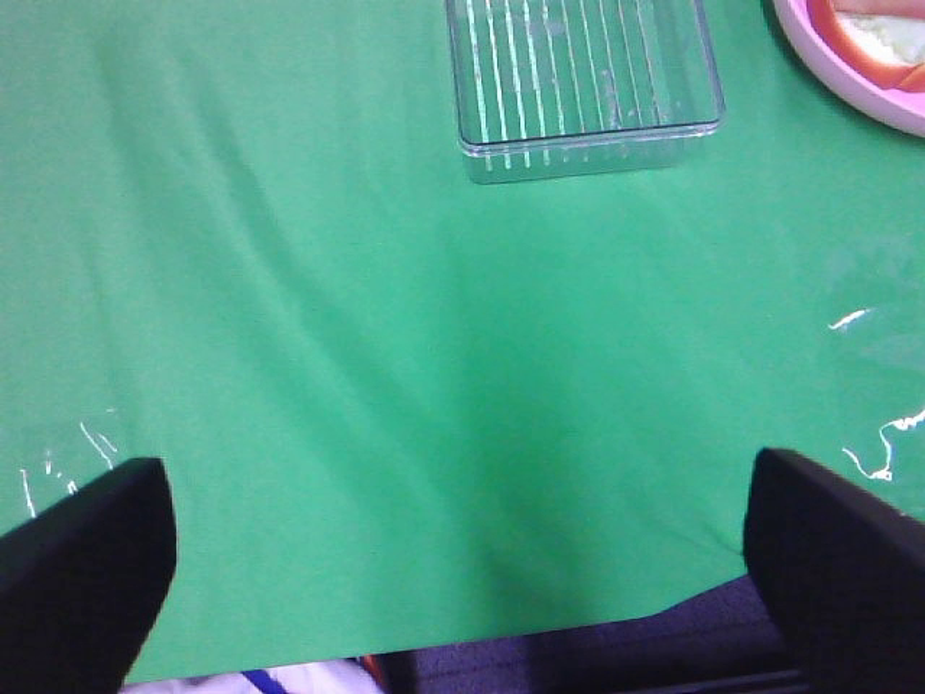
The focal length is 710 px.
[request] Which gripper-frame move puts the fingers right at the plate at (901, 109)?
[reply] Right 234 mm; up 40 mm; forward 284 mm
